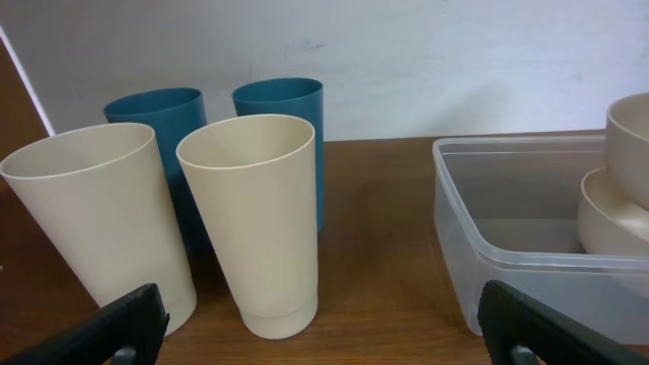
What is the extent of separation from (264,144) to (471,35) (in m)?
0.450

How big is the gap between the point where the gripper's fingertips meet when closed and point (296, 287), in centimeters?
15.9

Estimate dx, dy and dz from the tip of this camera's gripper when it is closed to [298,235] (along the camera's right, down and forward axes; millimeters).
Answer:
(-17, 2, 127)

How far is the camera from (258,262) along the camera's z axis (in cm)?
22.0

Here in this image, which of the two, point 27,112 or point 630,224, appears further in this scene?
point 27,112

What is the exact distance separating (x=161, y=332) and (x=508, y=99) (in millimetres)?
648

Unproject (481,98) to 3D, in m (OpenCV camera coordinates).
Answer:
(0.279, -0.151, 0.587)

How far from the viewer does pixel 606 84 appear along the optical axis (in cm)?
56.9

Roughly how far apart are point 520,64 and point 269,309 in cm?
56.9

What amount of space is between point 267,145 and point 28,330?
0.920 ft

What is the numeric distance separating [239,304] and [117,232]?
10.5cm

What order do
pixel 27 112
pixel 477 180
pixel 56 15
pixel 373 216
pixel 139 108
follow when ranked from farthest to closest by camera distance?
1. pixel 27 112
2. pixel 56 15
3. pixel 373 216
4. pixel 477 180
5. pixel 139 108

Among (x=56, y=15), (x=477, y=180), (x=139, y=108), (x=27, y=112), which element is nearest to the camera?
(x=139, y=108)

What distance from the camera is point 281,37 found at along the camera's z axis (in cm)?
54.4

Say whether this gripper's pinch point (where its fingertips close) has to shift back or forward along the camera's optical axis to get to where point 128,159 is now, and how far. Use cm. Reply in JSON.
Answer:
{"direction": "forward", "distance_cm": 10.7}

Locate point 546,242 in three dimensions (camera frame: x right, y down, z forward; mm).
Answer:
(236, 64, 349)

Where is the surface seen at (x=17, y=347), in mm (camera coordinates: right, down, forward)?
(-266, 142, 283)

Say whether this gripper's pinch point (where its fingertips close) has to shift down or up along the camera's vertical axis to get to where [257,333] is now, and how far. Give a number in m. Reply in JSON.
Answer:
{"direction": "down", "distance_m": 0.092}

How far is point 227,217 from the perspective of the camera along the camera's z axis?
198 millimetres

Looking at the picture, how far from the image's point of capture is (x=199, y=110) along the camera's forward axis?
1.016 feet

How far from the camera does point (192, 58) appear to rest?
1.850ft

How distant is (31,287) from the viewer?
0.344 m

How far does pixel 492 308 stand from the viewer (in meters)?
0.089

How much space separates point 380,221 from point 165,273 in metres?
0.244

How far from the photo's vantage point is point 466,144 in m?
0.347

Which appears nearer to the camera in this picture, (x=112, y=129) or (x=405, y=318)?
(x=112, y=129)

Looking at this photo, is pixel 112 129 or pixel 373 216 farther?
pixel 373 216
